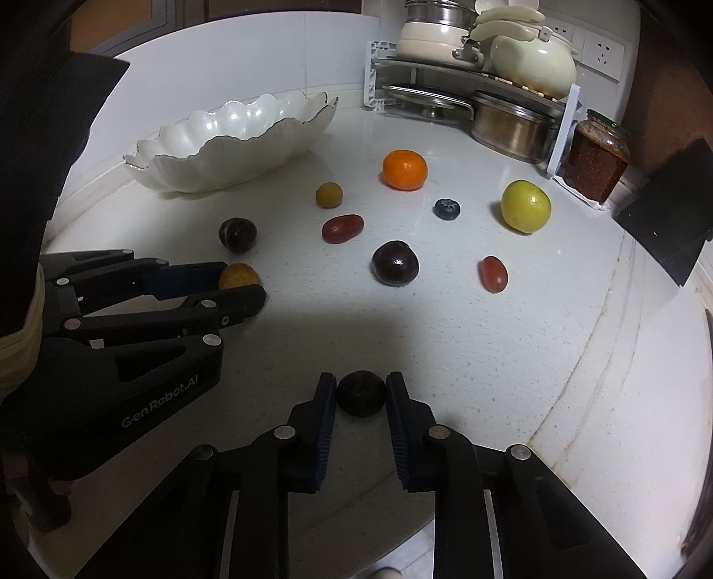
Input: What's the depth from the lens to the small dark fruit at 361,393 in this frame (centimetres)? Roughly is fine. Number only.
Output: 11
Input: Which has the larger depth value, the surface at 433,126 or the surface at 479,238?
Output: surface at 433,126
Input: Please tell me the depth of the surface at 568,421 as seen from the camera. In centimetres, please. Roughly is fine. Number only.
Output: 11
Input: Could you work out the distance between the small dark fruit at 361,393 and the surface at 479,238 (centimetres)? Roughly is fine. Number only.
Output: 16
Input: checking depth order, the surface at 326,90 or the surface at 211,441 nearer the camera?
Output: surface at 211,441
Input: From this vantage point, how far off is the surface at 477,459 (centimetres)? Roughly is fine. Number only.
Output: 7
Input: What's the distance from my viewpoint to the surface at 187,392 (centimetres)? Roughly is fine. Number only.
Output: 7
